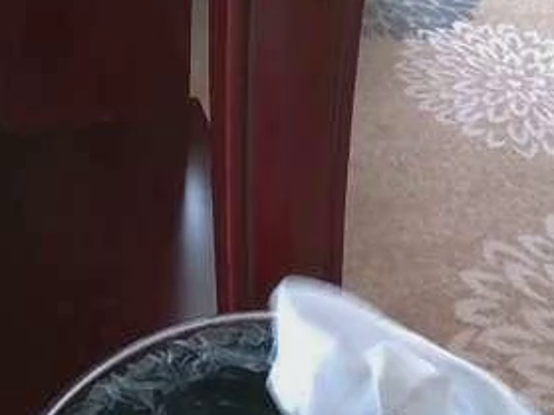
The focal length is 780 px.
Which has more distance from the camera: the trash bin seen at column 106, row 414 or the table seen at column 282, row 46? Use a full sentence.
Comparing how far the table seen at column 282, row 46 and the trash bin seen at column 106, row 414 are from the camera, the farther is the table.
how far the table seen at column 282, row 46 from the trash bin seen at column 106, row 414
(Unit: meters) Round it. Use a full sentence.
From the table seen at column 282, row 46 to the trash bin seen at column 106, row 414 it is 0.18 meters.
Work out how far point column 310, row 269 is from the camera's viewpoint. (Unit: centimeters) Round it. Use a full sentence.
Point column 310, row 269 has a depth from the camera of 43 centimeters.
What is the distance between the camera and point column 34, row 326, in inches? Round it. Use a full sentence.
Along the camera's viewing axis, point column 34, row 326 is 23 inches out.
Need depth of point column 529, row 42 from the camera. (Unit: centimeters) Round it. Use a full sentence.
Looking through the camera, point column 529, row 42 is about 113 centimeters away.
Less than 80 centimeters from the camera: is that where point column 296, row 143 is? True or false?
true
